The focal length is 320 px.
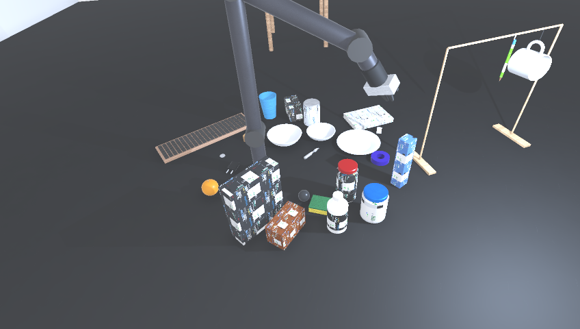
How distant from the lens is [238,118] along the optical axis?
1.518 meters

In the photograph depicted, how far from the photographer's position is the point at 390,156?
1.254 meters

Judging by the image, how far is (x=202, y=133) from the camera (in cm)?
144.0

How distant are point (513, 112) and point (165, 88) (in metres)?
1.811

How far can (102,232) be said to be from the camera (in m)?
1.060

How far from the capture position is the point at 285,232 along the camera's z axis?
0.923 meters

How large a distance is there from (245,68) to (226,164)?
1.568ft

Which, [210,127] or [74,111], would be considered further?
[74,111]

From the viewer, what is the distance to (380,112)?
4.821 ft

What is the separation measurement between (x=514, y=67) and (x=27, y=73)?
2.839 meters

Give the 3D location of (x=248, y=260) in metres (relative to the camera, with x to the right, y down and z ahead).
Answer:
(-0.123, 0.284, 0.940)

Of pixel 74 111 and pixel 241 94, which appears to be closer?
pixel 241 94

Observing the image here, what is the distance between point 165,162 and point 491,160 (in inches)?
50.64

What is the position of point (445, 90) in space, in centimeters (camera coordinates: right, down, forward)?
(79.6, -37.6, 161.7)

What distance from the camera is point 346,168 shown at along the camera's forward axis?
3.281 ft

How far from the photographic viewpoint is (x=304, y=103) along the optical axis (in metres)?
1.402

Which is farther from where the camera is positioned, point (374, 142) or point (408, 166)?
point (374, 142)

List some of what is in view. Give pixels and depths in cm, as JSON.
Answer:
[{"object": "book", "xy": [368, 117], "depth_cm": 144.2}, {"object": "box", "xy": [285, 225], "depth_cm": 93.8}, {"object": "jar", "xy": [374, 203], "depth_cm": 95.0}, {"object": "bowl", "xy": [284, 134], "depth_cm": 141.1}]
